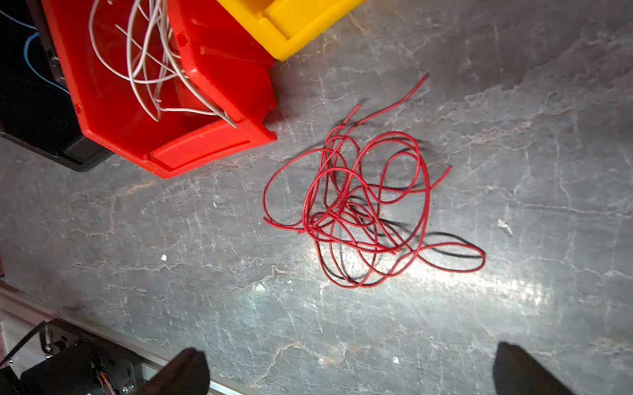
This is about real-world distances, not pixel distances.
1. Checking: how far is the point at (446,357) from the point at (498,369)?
distance from the point at (446,357) to the point at (498,369) is roughly 0.140 m
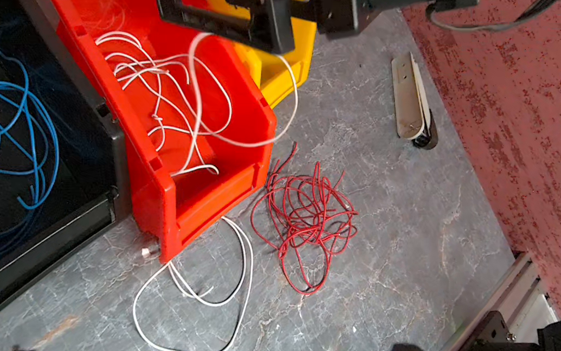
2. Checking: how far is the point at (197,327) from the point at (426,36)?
distance from the point at (197,327) to the point at (426,36) is roughly 0.722 m
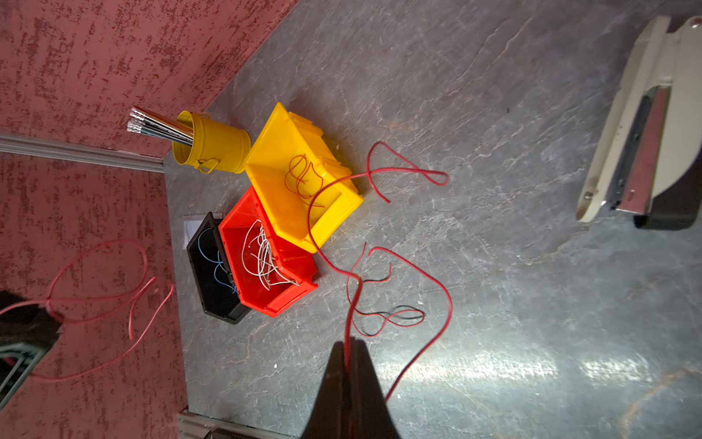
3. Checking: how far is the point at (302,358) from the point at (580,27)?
distance from the point at (302,358) to the point at (580,27) is roughly 0.545 m
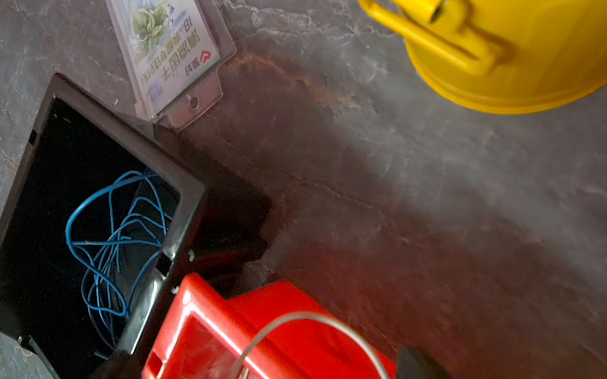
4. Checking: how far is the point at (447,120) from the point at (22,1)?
distance from the point at (447,120) to the point at (22,1) is roughly 0.418 m
